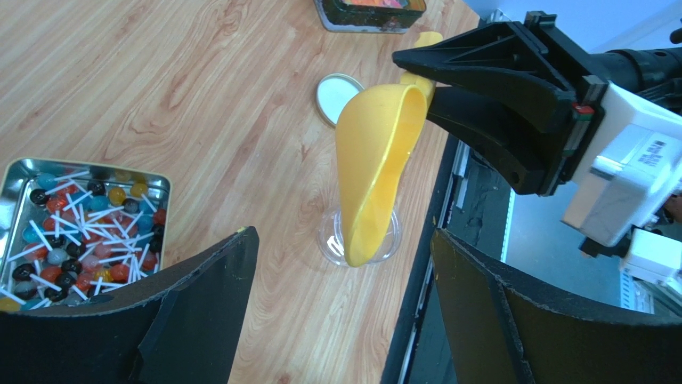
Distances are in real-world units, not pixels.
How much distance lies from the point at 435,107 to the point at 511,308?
0.195 metres

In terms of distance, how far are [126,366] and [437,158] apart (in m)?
0.536

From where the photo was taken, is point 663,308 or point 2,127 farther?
point 663,308

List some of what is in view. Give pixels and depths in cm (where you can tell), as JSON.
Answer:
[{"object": "clear glass jar", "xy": [332, 240]}, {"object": "empty yellow scoop", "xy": [376, 160], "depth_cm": 17.5}]

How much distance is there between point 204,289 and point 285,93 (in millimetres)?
394

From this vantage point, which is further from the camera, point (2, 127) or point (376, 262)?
point (376, 262)

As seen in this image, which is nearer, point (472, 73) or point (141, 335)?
point (141, 335)

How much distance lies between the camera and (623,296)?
2.318 feet

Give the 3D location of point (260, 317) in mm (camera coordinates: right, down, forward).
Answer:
(-90, 129, 366)

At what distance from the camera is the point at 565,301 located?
0.245 ft

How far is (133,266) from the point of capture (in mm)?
307

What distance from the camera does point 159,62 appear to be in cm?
38.4

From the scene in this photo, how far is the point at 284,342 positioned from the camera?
14.60 inches

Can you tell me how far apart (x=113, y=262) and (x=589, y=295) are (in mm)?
764

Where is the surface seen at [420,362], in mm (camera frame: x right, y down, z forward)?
(97, 217, 447)

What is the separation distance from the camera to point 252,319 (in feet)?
1.185

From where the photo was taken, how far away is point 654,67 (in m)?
0.198

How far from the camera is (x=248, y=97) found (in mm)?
425
